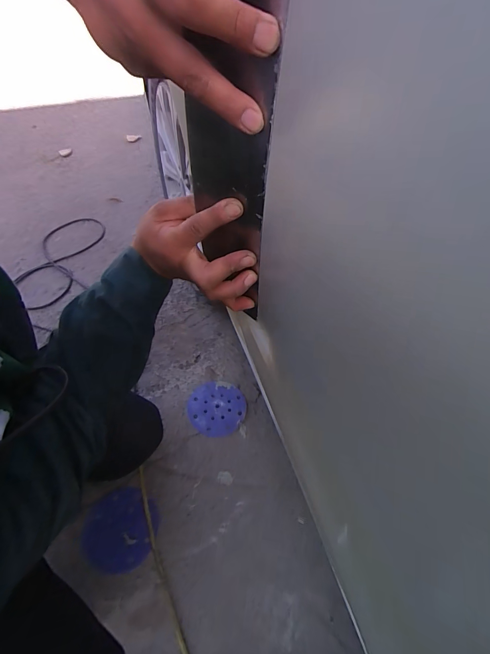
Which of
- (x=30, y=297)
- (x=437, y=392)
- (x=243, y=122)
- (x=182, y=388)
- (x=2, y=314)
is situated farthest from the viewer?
(x=30, y=297)

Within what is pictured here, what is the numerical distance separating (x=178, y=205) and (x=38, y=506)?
0.29m

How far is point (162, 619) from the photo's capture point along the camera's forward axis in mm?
557

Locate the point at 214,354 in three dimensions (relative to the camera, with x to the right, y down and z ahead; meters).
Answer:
(-0.088, 0.078, 0.893)

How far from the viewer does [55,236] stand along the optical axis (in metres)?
1.10

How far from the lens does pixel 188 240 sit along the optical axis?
1.015 feet

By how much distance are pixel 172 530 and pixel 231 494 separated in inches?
5.27

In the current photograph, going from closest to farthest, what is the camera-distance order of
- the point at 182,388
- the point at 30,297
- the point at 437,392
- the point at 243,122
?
1. the point at 243,122
2. the point at 437,392
3. the point at 182,388
4. the point at 30,297

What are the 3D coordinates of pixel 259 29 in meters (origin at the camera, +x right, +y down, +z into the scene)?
(0.008, -0.167, 0.177)

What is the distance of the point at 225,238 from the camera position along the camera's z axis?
1.142 ft

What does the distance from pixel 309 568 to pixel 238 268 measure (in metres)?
0.66

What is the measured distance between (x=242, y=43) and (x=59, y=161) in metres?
1.47

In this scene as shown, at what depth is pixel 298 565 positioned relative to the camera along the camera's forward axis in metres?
0.65

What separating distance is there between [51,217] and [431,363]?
1.28 meters

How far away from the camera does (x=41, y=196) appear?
47.58 inches

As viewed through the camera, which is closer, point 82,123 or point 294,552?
point 294,552

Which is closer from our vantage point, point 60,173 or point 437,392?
point 437,392

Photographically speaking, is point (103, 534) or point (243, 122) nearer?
point (243, 122)

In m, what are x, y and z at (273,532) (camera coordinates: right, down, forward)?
(0.062, 0.456, 0.698)

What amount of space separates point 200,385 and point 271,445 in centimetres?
23.8

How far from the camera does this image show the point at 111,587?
1.916ft

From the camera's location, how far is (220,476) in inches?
27.52

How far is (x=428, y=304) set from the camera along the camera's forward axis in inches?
23.81
